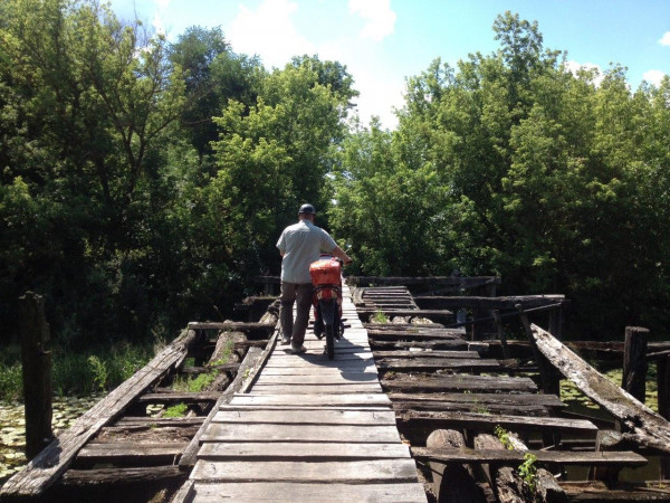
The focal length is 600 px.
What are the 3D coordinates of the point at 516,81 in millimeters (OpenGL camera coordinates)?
(7836, 7354, -25875)

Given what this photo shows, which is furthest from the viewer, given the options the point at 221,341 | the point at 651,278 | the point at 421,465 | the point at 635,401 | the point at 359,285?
the point at 651,278

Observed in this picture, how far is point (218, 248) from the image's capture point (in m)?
20.7

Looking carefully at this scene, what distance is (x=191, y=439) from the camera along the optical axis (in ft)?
16.1

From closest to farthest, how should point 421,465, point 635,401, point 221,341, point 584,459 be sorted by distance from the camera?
point 584,459 < point 635,401 < point 421,465 < point 221,341

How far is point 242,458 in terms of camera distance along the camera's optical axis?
12.4ft

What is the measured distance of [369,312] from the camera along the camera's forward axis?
34.4 ft

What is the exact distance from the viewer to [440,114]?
79.9ft

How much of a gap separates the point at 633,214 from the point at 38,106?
20075 mm

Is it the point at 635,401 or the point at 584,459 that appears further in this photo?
the point at 635,401

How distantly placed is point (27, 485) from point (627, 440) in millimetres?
4556

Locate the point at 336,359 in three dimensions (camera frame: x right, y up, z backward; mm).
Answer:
(19, -1208, -6715)

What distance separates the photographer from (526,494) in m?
3.86

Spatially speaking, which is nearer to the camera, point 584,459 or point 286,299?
point 584,459

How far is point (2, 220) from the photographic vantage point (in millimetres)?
16688

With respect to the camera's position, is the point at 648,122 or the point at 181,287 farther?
the point at 648,122

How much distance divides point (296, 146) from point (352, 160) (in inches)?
115

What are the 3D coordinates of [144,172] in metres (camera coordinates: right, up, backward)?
(-6.60, 2.73, -20.78)

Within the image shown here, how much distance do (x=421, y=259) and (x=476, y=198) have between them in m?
4.73

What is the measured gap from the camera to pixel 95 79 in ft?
60.7

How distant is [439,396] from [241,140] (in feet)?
56.0

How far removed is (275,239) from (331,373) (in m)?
15.2

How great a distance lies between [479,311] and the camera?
1589 centimetres
